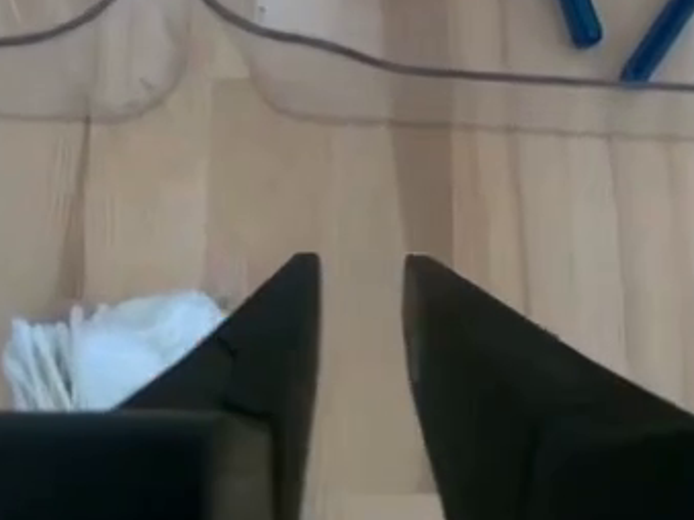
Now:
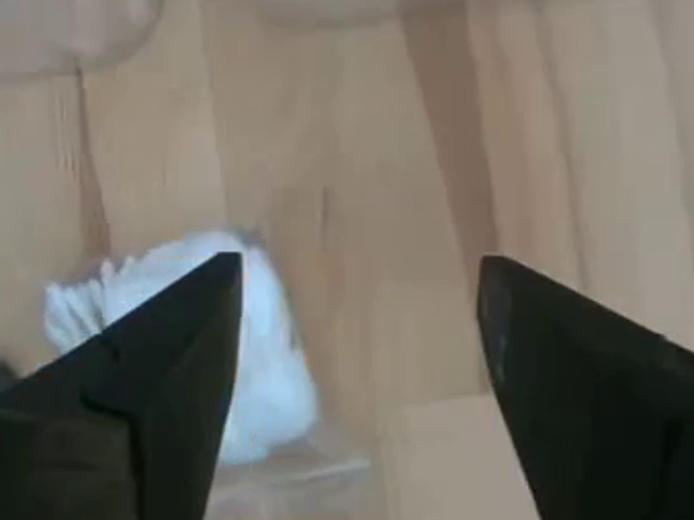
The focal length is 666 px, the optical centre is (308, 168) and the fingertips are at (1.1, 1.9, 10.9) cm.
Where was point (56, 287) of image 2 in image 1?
[23, 323]
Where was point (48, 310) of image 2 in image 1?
[10, 345]
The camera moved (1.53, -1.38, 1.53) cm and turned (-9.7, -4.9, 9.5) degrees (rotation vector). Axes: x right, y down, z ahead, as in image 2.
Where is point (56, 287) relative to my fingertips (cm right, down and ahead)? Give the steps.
In image 1: (23, 323)
Lens distortion: small
With the camera's turn undone = (23, 323) rotated by (9.7, 4.9, -9.5) degrees = (114, 243)
Disparity in x = 114 - 56 = 58 px
Pixels from centre = 114 - 308 = -194 px
Depth = (focal length * move right - pixels from centre * move ahead) / disparity = (666 * 1.53 - (-194) * 1.53) / 58 = (1018.98 - (-296.82)) / 58 = 1315.8 / 58 = 22.7 cm
Right of the camera = (x - centre x) * depth / focal length = (56 - 308) * 22.7 / 666 = -8.6 cm
Down from the camera = (y - centre y) * depth / focal length = (287 - 168) * 22.7 / 666 = 4.1 cm
From the fingertips = (right, down, depth) - fingertips = (-8.6, 4.1, 22.7) - (1.1, 1.9, 10.9) = (-9.7, 2.2, 11.8) cm
If I closed now, would that point be between the fingertips? no
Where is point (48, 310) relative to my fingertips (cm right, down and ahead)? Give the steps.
In image 1: (10, 345)
Lens distortion: small
With the camera's turn undone = (10, 345) rotated by (9.7, 4.9, -9.5) degrees = (106, 264)
Disparity in x = 106 - 48 = 58 px
Pixels from centre = 106 - 308 = -202 px
Depth = (focal length * move right - pixels from centre * move ahead) / disparity = (666 * 1.53 - (-202) * 1.53) / 58 = (1018.98 - (-309.06)) / 58 = 1328.04 / 58 = 22.9 cm
Right of the camera = (x - centre x) * depth / focal length = (48 - 308) * 22.9 / 666 = -8.9 cm
Down from the camera = (y - centre y) * depth / focal length = (310 - 168) * 22.9 / 666 = 4.9 cm
From the fingertips = (right, down, depth) - fingertips = (-8.9, 4.9, 22.9) - (1.1, 1.9, 10.9) = (-10.0, 3.0, 12.0) cm
If I closed now, would that point be between the fingertips? no
